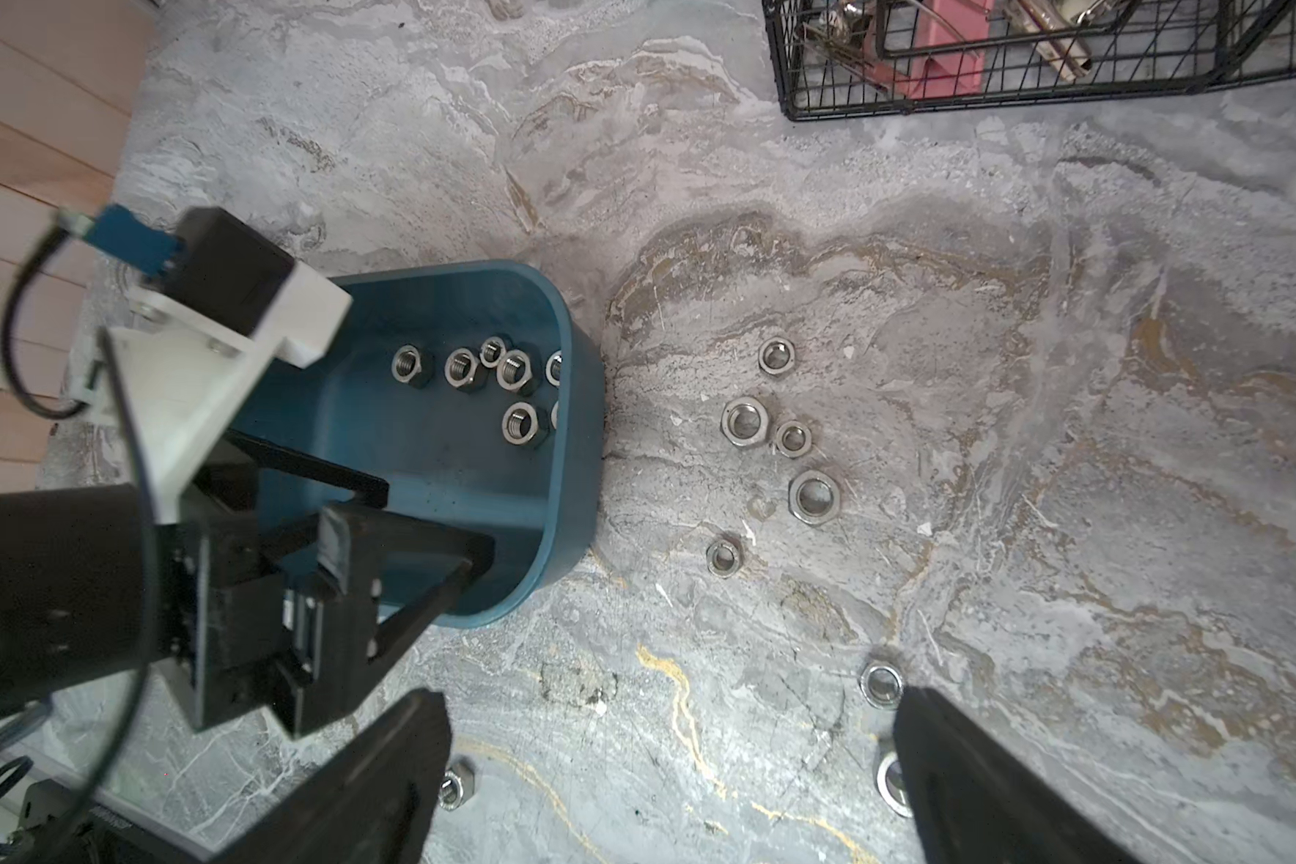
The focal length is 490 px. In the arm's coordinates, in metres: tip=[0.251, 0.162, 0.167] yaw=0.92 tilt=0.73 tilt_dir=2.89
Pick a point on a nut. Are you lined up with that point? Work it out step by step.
Nut: at (745, 413)
Going straight down, the gripper lands at: (783, 609)
Offset right in the picture: about -0.017 m
Offset up in the picture: about 0.092 m
Picture right, in the arm's axes = (cos(yaw), sin(yaw)) = (cos(0.92), sin(0.92)) = (0.606, 0.796)
Picture up, in the arm's axes = (-sin(yaw), cos(yaw)) = (-0.796, 0.606)
Move = offset right * picture right + offset up * picture up = -0.017 * (0.606, 0.796) + 0.092 * (-0.796, 0.606) = (-0.084, 0.042) m
Target = tip + move = (0.251, 0.162) + (-0.084, 0.042) = (0.167, 0.204) m
Distance to move = sqrt((-0.084)^2 + 0.042^2) = 0.094 m
Lined up (within 0.02 m)? 0.094 >= 0.02, so no
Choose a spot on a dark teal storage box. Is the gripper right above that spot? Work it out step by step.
Dark teal storage box: at (422, 437)
Going straight down, the gripper lands at: (783, 609)
Offset right in the picture: about -0.225 m
Offset up in the picture: about 0.090 m
Picture right, in the arm's axes = (cos(yaw), sin(yaw)) = (cos(0.92), sin(0.92)) = (0.606, 0.796)
Picture up, in the arm's axes = (-sin(yaw), cos(yaw)) = (-0.796, 0.606)
Move = offset right * picture right + offset up * picture up = -0.225 * (0.606, 0.796) + 0.090 * (-0.796, 0.606) = (-0.208, -0.125) m
Target = tip + move = (0.251, 0.162) + (-0.208, -0.125) = (0.043, 0.037) m
Distance to move = sqrt((-0.208)^2 + (-0.125)^2) = 0.243 m
Lined up (within 0.02 m)? 0.243 >= 0.02, so no
